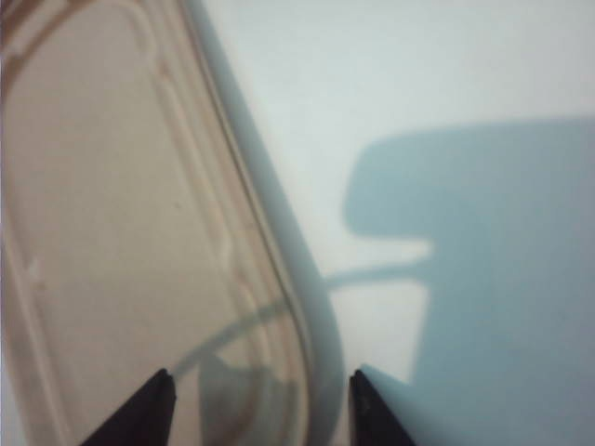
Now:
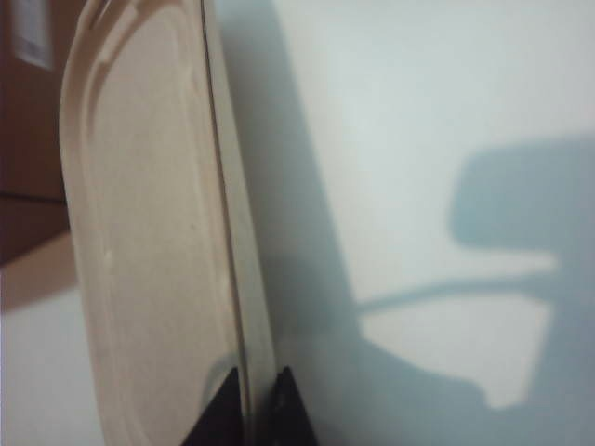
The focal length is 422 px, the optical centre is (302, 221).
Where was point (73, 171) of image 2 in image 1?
out of view
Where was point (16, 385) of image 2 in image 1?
out of view
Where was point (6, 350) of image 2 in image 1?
out of view
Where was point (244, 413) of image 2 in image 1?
on the gripper
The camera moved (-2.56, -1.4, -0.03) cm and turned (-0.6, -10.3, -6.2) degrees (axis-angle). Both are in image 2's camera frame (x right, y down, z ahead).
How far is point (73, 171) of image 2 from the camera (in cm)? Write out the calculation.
In image 1: out of view, so can't triangulate
Depth ≈ 18.9 cm
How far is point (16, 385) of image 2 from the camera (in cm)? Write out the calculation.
In image 1: out of view, so can't triangulate
Depth ≈ 30.5 cm
